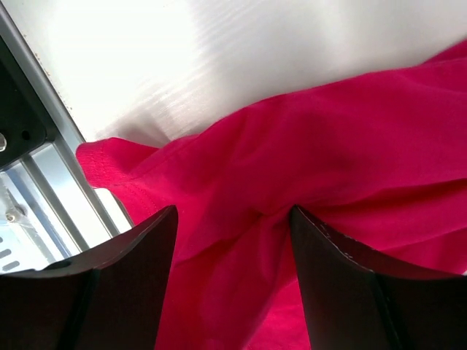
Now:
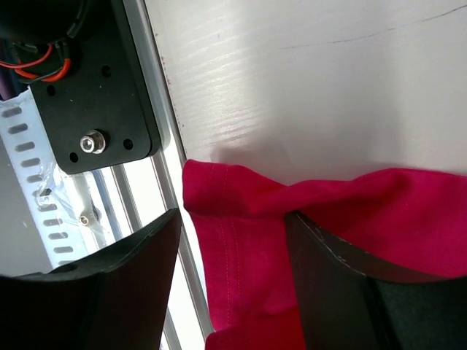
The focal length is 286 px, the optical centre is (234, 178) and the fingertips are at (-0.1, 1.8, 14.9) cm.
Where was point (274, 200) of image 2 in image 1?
[151, 161]
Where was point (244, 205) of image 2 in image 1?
[129, 170]
